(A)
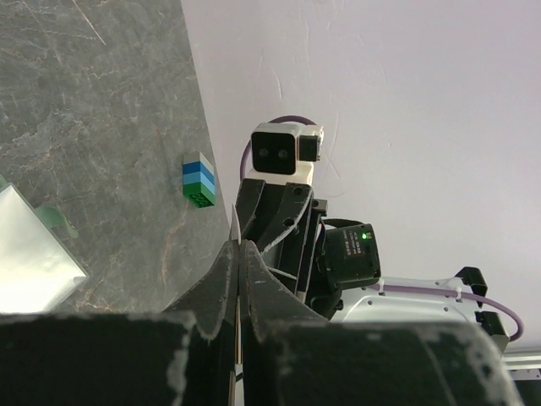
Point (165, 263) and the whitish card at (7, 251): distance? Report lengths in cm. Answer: 26.0
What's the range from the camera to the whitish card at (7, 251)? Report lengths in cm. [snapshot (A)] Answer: 23.6
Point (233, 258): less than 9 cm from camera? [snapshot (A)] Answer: no
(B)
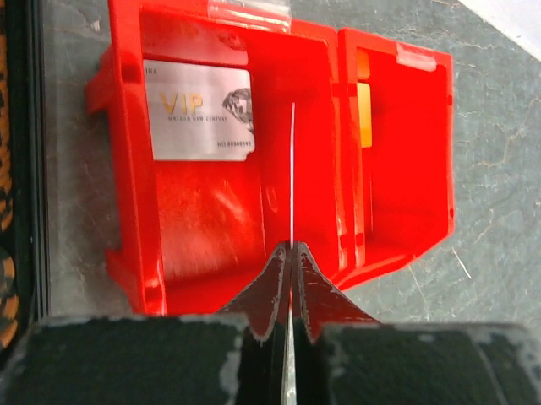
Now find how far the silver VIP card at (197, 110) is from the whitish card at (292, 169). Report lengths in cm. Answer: 6.9
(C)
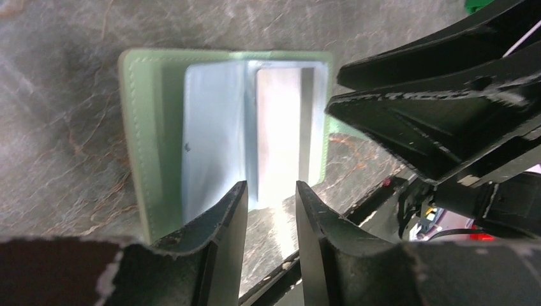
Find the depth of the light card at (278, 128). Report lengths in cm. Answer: 18.0
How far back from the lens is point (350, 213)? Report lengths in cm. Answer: 29.3
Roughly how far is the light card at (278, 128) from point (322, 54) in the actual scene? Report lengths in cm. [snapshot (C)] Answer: 6.7
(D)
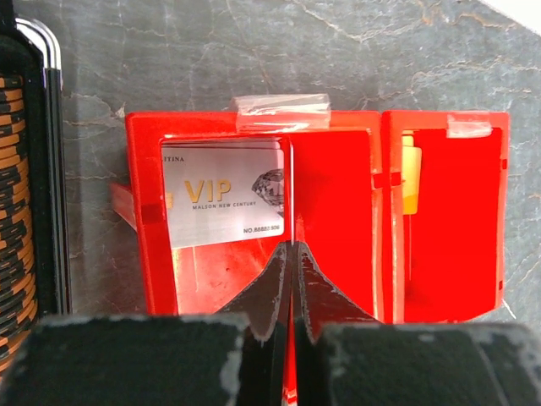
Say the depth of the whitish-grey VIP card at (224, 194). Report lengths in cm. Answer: 21.2
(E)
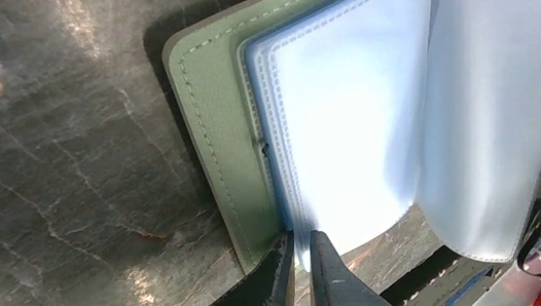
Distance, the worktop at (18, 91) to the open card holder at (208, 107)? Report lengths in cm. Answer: 3.6
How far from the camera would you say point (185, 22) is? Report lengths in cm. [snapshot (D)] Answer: 20.6
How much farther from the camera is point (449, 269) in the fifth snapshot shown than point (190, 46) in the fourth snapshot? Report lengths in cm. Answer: 9.8
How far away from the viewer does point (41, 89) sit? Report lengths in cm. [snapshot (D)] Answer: 15.7
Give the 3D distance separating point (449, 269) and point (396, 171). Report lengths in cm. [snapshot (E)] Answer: 19.0
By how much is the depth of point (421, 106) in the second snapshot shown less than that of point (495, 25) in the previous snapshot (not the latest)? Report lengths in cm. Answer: 5.9
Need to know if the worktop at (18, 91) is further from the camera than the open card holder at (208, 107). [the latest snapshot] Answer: no
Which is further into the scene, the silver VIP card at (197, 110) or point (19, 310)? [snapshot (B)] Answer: silver VIP card at (197, 110)
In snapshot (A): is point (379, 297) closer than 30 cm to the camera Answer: no
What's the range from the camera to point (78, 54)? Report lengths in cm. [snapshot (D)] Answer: 18.5
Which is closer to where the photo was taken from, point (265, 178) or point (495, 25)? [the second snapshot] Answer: point (265, 178)
